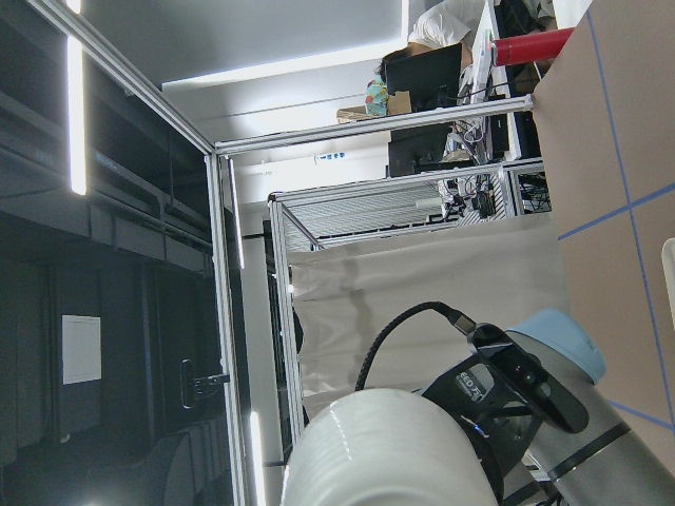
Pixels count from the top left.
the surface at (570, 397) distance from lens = 12.4 inches
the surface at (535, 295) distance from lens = 72.0 inches
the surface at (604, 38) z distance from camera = 35.6 inches
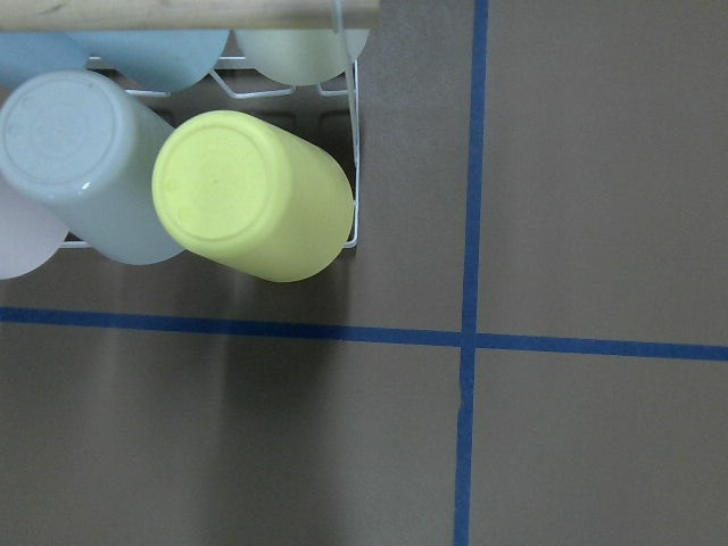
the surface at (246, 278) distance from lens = 14.0 inches
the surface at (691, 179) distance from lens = 14.3 inches
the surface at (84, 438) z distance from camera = 13.6 inches
